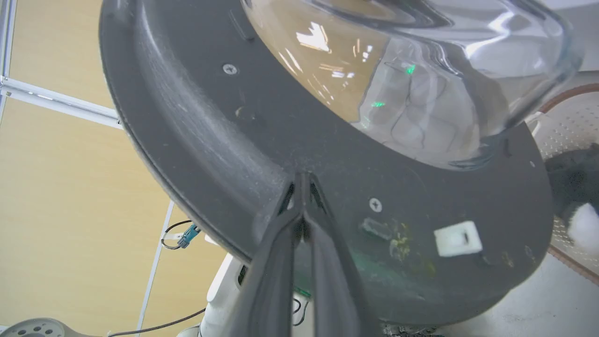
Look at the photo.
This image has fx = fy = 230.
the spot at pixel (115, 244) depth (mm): 956
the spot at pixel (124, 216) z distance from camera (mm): 984
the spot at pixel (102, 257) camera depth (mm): 936
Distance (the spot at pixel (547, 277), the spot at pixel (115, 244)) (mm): 1366
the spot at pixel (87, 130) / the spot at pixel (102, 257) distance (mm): 603
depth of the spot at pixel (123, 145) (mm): 1124
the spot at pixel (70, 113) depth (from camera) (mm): 1021
